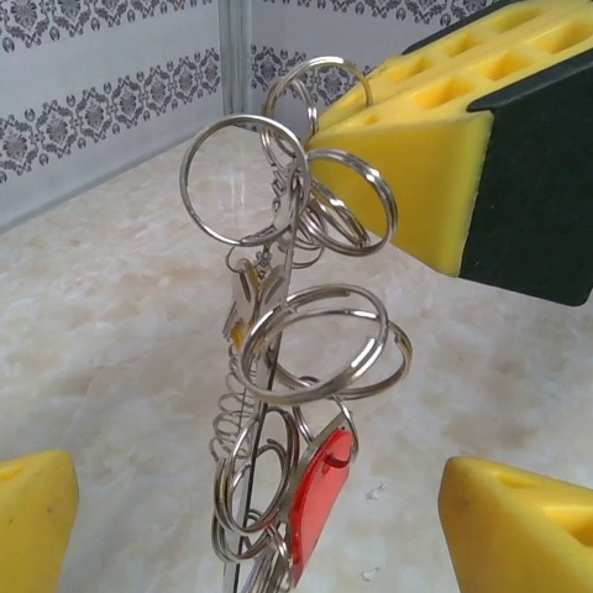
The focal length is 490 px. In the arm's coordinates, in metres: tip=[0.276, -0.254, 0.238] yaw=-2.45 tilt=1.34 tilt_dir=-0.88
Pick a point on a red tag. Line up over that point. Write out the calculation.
Red tag: at (325, 478)
Going straight down, the gripper lands: below the image
Offset right in the image: about 0.014 m
Offset up in the image: about 0.005 m
Image right, in the arm's axes = (cos(yaw), sin(yaw)) = (cos(-2.45), sin(-2.45)) = (-0.770, -0.638)
Image up, in the arm's axes = (-sin(yaw), cos(yaw)) = (0.638, -0.770)
Move = offset right * image right + offset up * image up = 0.014 * (-0.770, -0.638) + 0.005 * (0.638, -0.770) = (-0.008, -0.013) m
New position = tip + move = (0.276, -0.254) + (-0.008, -0.013) = (0.268, -0.267) m
Distance to move = sqrt((-0.008)^2 + (-0.013)^2) = 0.015 m
Lined up before the move (within 0.02 m)? 0.015 < 0.02, so yes
